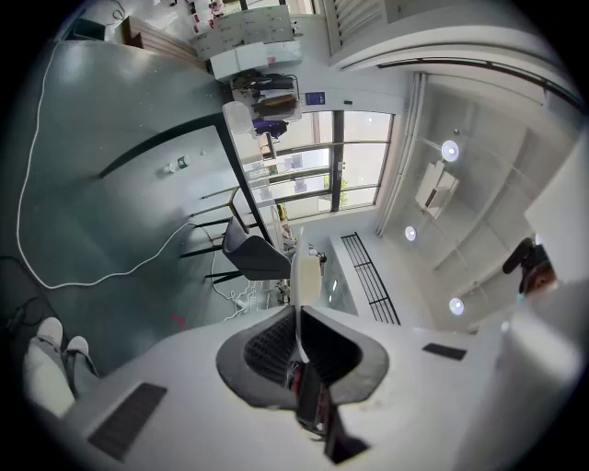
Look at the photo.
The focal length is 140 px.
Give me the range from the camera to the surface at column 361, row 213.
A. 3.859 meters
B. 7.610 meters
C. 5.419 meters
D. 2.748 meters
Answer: C.
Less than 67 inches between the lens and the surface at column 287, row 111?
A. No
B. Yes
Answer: A.
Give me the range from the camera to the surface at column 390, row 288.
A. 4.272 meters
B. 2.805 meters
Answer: A.
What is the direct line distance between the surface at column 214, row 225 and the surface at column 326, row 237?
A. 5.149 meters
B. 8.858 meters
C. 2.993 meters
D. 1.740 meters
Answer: A.
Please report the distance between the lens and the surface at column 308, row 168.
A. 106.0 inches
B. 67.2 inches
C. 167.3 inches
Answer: C.
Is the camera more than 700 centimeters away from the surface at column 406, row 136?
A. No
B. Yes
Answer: A.
